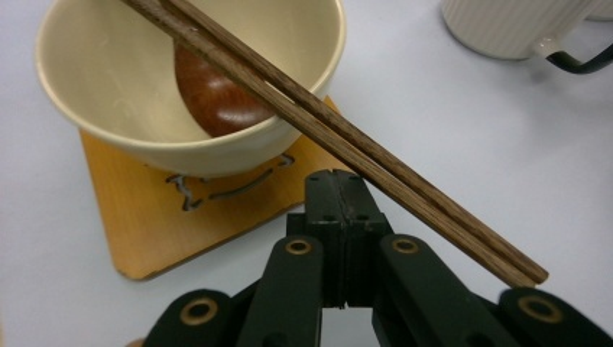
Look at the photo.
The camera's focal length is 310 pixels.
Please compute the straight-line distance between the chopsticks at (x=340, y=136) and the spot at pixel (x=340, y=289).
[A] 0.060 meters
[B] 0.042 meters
[B] 0.042 meters
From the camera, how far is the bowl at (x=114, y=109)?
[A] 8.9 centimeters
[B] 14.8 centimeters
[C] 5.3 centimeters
[B] 14.8 centimeters
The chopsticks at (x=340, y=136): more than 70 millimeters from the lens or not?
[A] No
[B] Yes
[B] Yes
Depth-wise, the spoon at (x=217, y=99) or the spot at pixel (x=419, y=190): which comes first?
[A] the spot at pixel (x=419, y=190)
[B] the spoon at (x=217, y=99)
[A] the spot at pixel (x=419, y=190)
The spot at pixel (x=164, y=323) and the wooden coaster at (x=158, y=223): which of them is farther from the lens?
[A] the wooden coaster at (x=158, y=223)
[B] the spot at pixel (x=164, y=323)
[A] the wooden coaster at (x=158, y=223)
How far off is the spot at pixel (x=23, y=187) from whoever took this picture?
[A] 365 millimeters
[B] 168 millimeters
[B] 168 millimeters
